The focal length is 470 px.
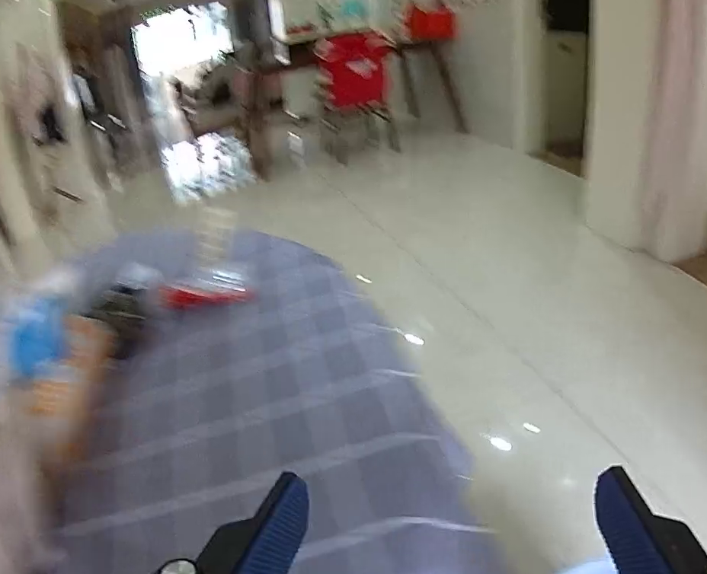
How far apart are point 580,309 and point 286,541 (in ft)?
4.440

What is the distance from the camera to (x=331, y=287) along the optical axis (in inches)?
10.68

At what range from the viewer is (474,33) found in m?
2.509

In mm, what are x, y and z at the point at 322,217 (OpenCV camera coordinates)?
(-144, -313, 2097)

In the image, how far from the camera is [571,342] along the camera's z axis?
1.152 metres

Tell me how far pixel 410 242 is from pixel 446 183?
2.028ft

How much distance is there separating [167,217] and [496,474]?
234.3 cm

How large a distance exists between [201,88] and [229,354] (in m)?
5.107

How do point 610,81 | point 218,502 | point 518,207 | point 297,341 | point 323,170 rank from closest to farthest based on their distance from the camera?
point 218,502, point 297,341, point 610,81, point 518,207, point 323,170

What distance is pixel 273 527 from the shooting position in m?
0.088

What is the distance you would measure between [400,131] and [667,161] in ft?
7.193

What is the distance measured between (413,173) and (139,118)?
135.18 inches

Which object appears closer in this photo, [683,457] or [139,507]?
[139,507]

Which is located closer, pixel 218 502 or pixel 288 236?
pixel 218 502

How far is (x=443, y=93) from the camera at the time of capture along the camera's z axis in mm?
3025

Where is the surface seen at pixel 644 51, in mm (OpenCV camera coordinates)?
(851, -788, 1132)

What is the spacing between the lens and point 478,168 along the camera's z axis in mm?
2359

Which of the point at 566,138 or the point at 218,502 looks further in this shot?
the point at 566,138

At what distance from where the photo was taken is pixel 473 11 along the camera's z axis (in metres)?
2.439

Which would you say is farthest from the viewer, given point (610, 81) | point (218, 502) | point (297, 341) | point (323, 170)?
point (323, 170)

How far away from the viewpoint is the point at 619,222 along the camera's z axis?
1.498 metres

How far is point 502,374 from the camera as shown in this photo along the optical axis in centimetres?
110.5

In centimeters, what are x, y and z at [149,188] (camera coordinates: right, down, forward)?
(-154.3, -76.2, 323.2)
